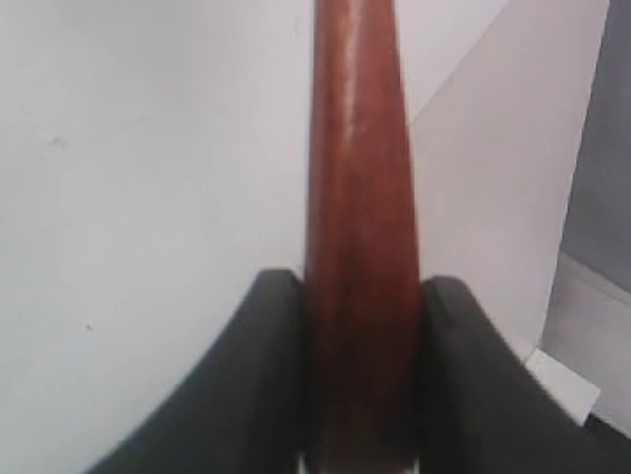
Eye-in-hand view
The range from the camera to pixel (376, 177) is 4.4 inches.
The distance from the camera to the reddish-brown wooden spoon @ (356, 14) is 4.3 inches.
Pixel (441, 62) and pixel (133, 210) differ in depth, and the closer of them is pixel (133, 210).
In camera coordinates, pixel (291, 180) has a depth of 17.0 inches.
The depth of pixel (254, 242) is 17.1 inches.
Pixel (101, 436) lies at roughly 16.0 inches from the camera.
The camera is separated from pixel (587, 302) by 76.2 inches.
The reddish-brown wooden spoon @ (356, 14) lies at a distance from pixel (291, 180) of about 12.7 inches.
